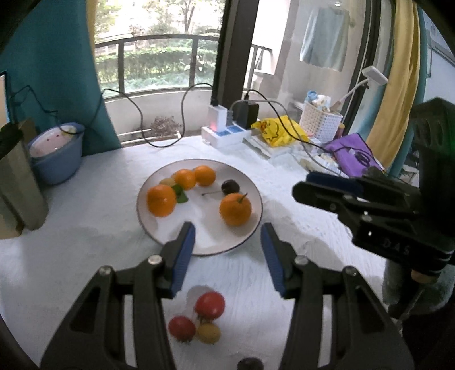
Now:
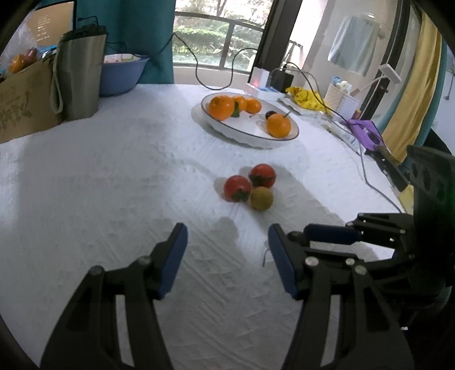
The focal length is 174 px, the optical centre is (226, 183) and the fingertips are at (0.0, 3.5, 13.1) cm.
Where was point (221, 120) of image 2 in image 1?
[165, 215]
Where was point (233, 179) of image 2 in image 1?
[176, 322]
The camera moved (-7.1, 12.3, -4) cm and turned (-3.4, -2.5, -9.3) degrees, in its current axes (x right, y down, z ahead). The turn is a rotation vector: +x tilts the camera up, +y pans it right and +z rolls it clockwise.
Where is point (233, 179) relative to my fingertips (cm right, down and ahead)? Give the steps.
In image 1: (176, 322)
Lens distortion: too large to triangulate
Estimated depth ≈ 17.1 cm
Right of the camera = (x - centre x) × depth / focal length = (233 - 226) × 17.1 / 174 = 0.7 cm
Down from the camera = (y - centre y) × depth / focal length = (179 - 183) × 17.1 / 174 = -0.4 cm
From the fingertips = (right, down, depth) - fingertips = (0.7, -0.4, 17.1) - (0.0, 3.5, 13.1) = (0.7, -3.9, 4.0) cm
Is that point where the fingertips would close? no
